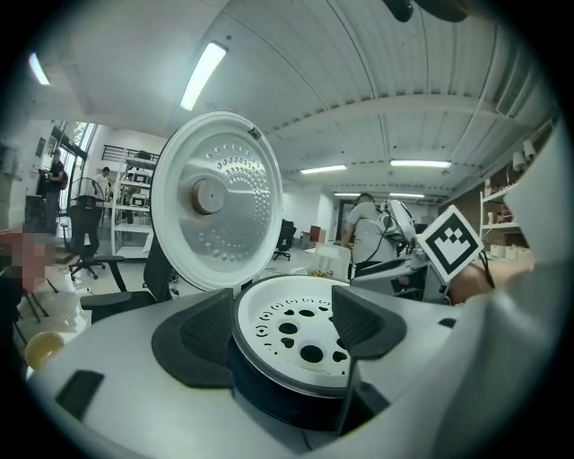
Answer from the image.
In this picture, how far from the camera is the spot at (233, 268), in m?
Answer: about 0.199 metres
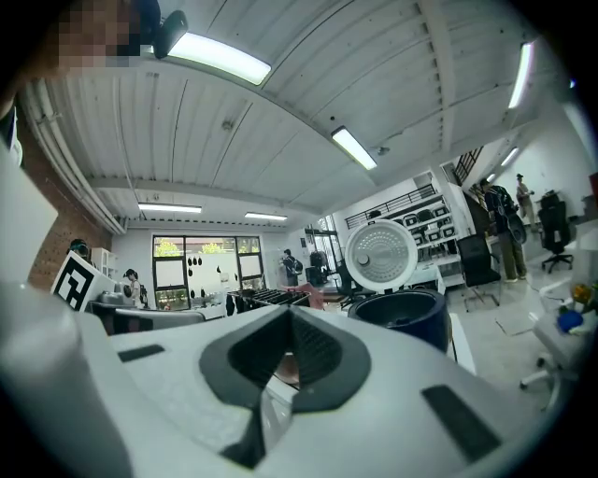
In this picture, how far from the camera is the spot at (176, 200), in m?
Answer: about 2.429 metres
